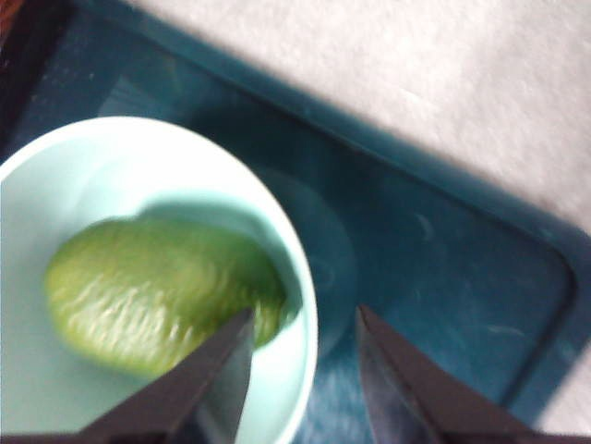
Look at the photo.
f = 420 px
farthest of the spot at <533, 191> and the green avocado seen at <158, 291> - The spot at <533, 191>.
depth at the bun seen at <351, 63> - Can't see any bun.
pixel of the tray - <443, 278>
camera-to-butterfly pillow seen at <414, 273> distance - Not in the image.
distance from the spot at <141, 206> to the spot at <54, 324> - 5.6 cm.
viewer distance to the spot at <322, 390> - 17.1 cm.
